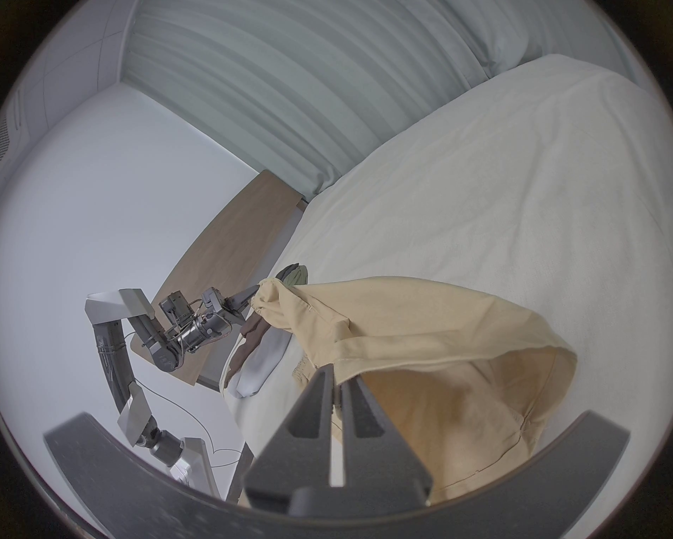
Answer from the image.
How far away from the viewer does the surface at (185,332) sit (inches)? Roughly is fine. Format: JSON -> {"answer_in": 13}
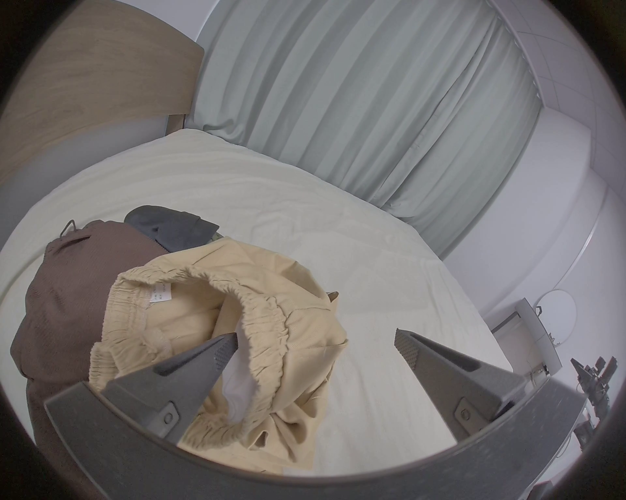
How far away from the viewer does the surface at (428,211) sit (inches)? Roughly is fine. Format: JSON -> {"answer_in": 54}
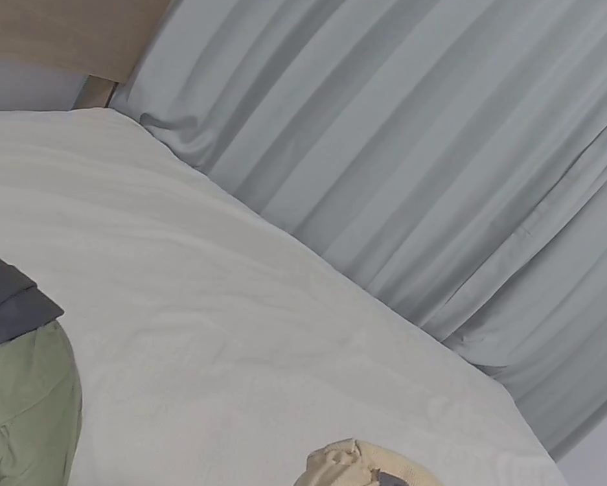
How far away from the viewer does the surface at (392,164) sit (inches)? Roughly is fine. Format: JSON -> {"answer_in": 43}
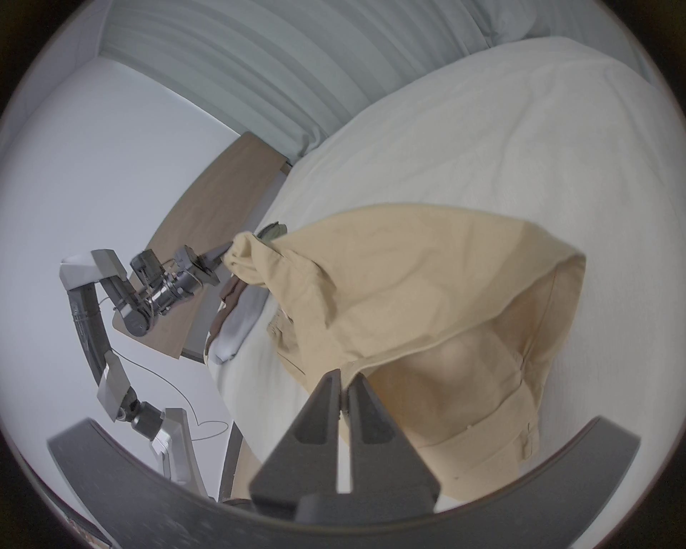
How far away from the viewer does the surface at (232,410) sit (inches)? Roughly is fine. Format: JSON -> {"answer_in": 13}
